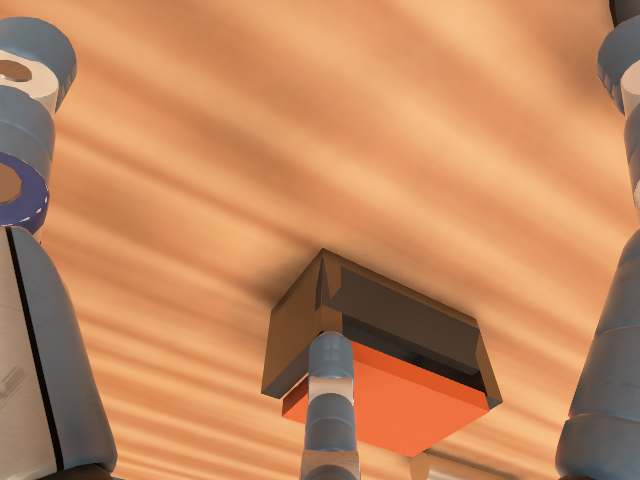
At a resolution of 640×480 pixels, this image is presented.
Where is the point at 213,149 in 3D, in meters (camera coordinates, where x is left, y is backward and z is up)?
(0.048, -0.197, 0.041)

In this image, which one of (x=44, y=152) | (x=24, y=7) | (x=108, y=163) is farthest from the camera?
(x=108, y=163)

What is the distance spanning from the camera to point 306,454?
0.14 meters

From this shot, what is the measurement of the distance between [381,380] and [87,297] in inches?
7.07

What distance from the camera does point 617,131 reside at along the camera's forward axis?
0.19 meters

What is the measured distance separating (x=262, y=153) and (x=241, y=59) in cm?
4.1

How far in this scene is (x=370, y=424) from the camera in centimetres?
22.7

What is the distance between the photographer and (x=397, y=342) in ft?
0.73

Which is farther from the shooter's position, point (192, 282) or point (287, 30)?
point (192, 282)

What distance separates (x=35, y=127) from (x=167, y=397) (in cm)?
29.4

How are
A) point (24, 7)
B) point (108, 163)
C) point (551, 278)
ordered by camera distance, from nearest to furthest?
point (24, 7)
point (108, 163)
point (551, 278)

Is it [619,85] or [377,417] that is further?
[377,417]

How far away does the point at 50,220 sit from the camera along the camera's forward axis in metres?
0.23

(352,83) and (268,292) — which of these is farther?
(268,292)

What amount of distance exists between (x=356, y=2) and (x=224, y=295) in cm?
17.0

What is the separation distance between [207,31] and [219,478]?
0.41 metres

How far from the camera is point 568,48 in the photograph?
168mm

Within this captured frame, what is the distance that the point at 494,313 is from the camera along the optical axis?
0.874ft

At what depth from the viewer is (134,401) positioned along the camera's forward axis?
1.108ft

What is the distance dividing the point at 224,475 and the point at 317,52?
40.2cm

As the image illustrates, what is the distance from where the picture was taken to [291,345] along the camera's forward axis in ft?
0.71

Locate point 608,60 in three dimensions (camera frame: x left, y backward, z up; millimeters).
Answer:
(-65, -100, 41)

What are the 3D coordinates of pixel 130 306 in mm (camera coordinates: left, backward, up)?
(115, -267, -40)
